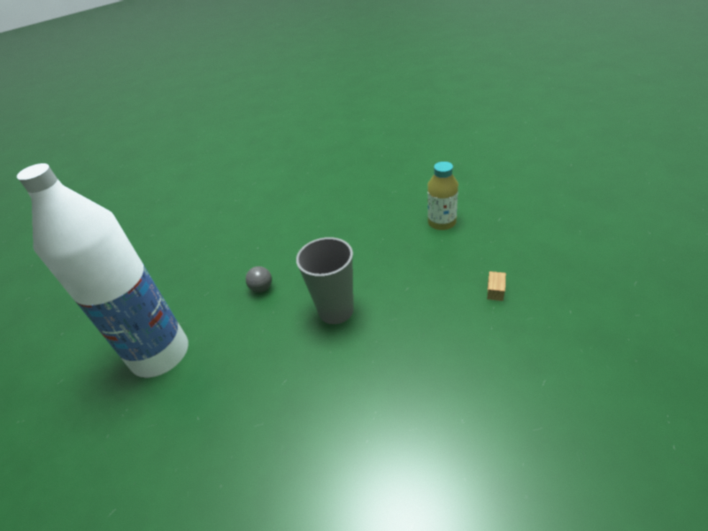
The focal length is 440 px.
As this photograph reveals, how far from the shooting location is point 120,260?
1.694 ft

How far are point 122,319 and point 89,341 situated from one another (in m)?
0.20

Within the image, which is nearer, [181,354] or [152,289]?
[152,289]

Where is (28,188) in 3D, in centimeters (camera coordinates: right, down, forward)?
(-33.1, -7.8, 44.8)

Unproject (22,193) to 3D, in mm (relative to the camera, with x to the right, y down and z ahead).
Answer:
(-809, -176, 1075)

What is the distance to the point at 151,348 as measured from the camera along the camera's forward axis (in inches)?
23.46

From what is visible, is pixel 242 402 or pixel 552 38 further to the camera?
pixel 552 38

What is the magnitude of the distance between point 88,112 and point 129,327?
1.19 m

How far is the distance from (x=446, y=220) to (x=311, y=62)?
1.03m

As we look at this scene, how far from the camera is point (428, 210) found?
786 millimetres

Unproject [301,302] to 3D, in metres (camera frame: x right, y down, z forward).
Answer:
(-0.084, 0.059, 0.703)

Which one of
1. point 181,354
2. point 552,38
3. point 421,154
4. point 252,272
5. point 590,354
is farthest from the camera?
point 552,38

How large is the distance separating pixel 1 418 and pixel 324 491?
1.543 feet

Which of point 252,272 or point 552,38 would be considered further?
point 552,38

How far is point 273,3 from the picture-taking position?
227.0 centimetres

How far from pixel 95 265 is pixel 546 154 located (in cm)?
86.0

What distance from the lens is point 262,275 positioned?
0.70m

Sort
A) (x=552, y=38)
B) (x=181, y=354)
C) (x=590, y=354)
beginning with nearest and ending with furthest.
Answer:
(x=590, y=354)
(x=181, y=354)
(x=552, y=38)

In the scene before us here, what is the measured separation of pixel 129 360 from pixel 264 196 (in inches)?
17.89

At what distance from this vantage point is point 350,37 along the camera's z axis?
1.69 m

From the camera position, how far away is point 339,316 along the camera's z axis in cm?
64.9

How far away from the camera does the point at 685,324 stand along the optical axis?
592 millimetres

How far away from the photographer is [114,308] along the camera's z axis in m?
0.53
